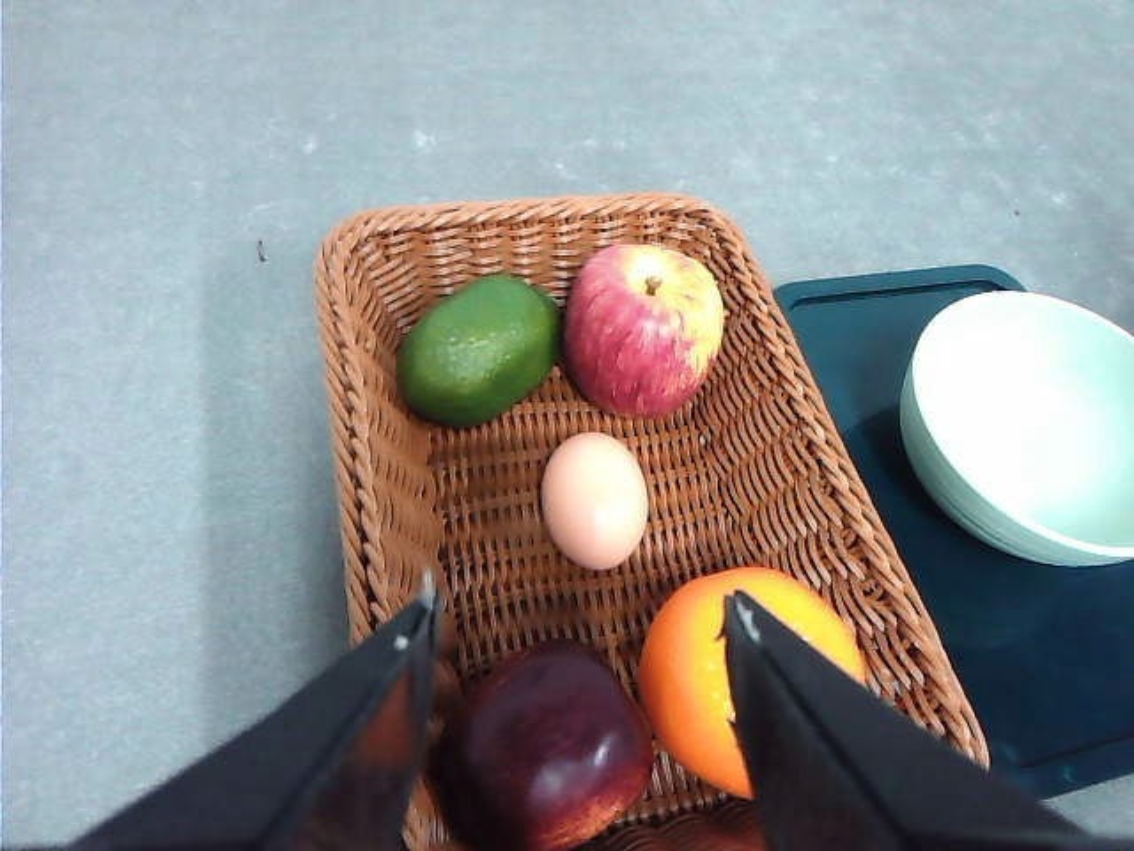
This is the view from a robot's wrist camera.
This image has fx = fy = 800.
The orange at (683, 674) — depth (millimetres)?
269 millimetres.
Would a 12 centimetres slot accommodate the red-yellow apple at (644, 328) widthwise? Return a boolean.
true
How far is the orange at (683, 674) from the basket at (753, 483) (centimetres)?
Around 11.1 centimetres.
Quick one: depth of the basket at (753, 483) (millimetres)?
It's roughly 355 millimetres from the lens.
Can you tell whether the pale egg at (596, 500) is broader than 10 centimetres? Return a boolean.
false
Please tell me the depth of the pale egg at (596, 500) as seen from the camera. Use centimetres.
The pale egg at (596, 500) sits about 31.7 centimetres away.
